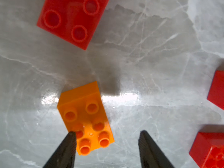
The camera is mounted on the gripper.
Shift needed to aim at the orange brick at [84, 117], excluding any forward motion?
17 mm left and 10 mm up to line up with the orange brick at [84, 117].
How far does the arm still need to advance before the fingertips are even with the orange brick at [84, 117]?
About 9 mm along the axis.
